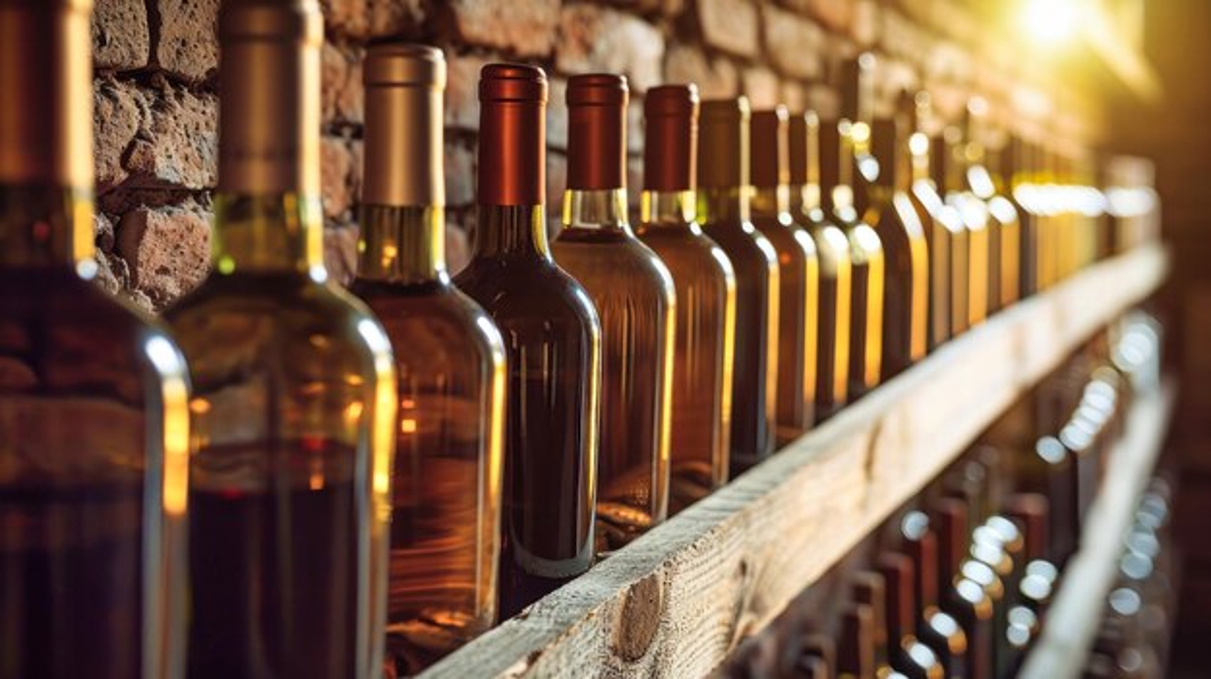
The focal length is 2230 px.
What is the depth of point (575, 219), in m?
1.188
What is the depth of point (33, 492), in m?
0.740
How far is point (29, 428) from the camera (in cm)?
74.0
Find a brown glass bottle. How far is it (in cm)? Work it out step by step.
Location: (532, 347)
Endpoints: (509, 64), (556, 587)
Span in pixels = √((556 − 509)² + (587 − 64)²) = 525 px
Actual span ≈ 25.1 cm
Depth = focal length × actual span / span in pixels = 2230 × 25.1 / 525 = 106.6 cm
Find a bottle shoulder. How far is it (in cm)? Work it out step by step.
Location: (277, 324)
Endpoints: (165, 316), (385, 335)
Span in pixels = √((385 − 165)² + (335 − 316)²) = 221 px
Actual span ≈ 8.3 cm
Depth = focal length × actual span / span in pixels = 2230 × 8.3 / 221 = 83.8 cm
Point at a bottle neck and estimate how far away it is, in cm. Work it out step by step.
Location: (269, 235)
Endpoints: (215, 229), (322, 238)
Span in pixels = √((322 − 215)² + (238 − 229)²) = 107 px
Actual span ≈ 4.0 cm
Depth = focal length × actual span / span in pixels = 2230 × 4.0 / 107 = 83.4 cm
